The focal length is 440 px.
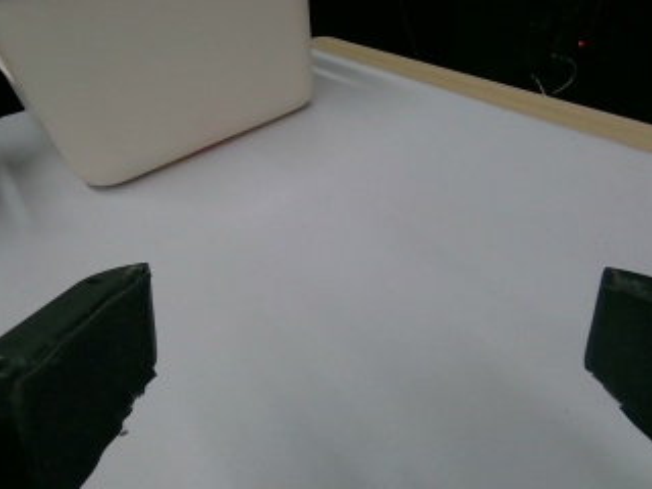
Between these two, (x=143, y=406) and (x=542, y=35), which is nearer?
(x=143, y=406)

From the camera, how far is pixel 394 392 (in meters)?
0.208

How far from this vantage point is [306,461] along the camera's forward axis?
0.188 m

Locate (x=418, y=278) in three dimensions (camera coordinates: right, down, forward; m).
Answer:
(0.055, 0.020, 0.262)

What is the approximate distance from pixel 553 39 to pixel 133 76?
1563 mm

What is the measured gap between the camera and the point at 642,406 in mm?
76

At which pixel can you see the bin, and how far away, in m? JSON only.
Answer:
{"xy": [149, 72], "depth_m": 0.332}

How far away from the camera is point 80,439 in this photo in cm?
6.6

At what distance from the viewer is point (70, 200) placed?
36.1 cm

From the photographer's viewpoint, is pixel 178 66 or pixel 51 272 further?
pixel 178 66

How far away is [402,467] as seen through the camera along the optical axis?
18.2cm

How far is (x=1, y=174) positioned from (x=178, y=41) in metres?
0.220

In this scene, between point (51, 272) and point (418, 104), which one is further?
point (418, 104)

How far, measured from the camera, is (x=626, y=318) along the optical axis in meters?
0.077

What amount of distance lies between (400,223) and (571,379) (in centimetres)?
14.0

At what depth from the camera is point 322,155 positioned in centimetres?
38.0

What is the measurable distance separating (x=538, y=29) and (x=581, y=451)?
1.584 metres

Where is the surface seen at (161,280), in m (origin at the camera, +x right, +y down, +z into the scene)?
(-0.103, 0.023, 0.279)
